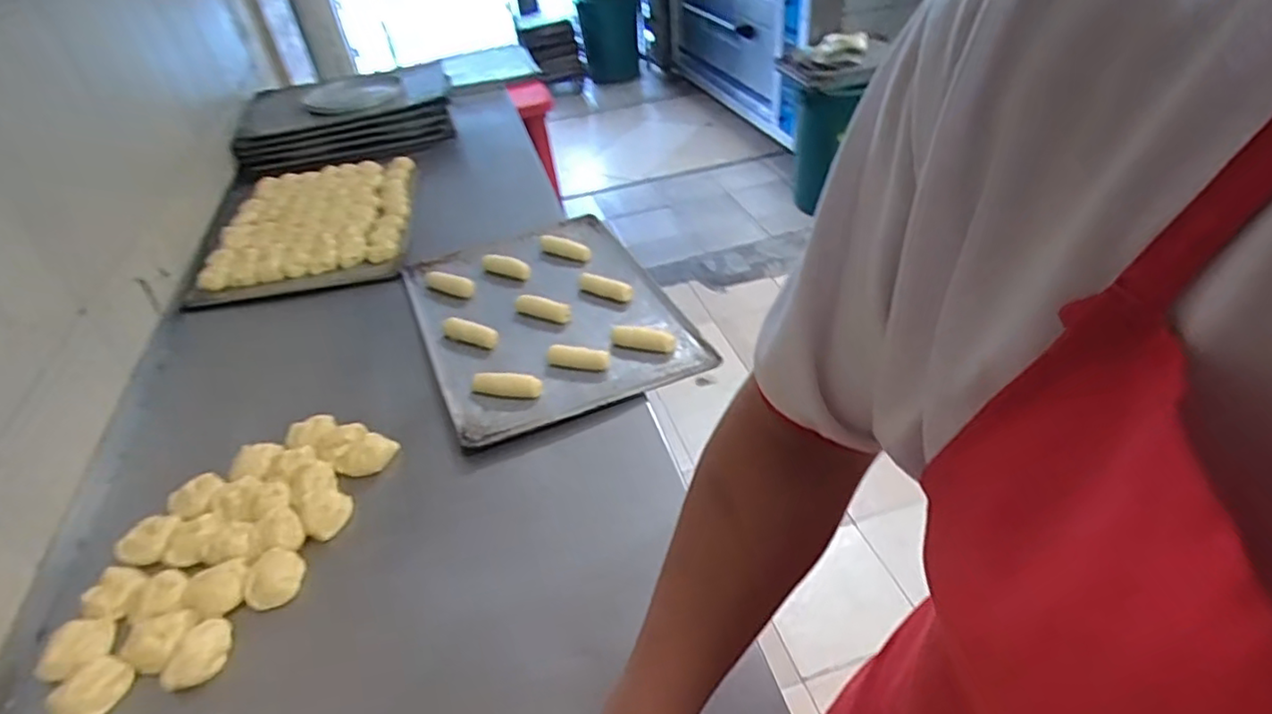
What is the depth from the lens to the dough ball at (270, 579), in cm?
61.1
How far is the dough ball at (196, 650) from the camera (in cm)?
55.7
